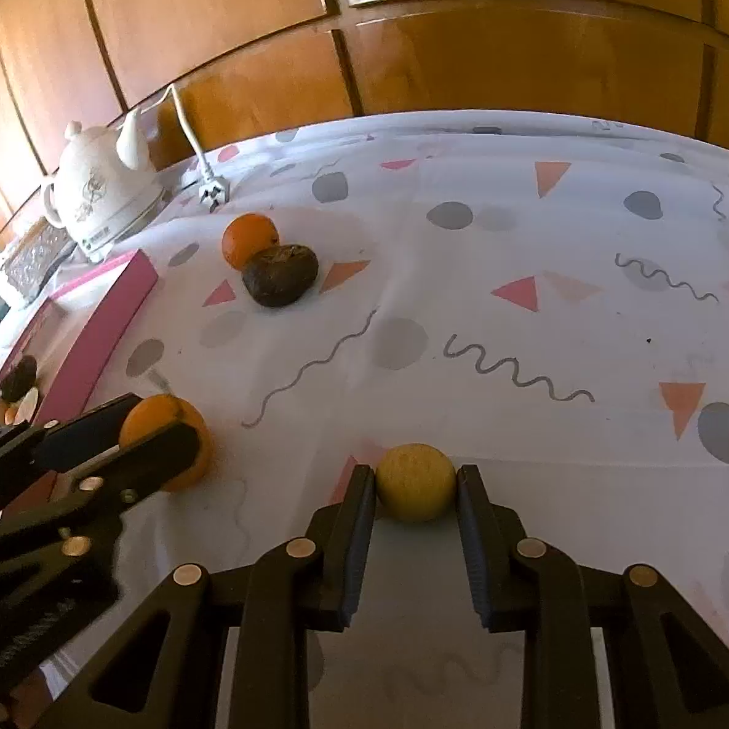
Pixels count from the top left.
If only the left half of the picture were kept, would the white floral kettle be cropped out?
No.
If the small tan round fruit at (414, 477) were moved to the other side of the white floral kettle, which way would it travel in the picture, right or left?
Left.
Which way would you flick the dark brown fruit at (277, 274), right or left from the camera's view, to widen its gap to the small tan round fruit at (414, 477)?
Left.
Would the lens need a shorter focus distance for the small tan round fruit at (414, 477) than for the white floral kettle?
Yes.
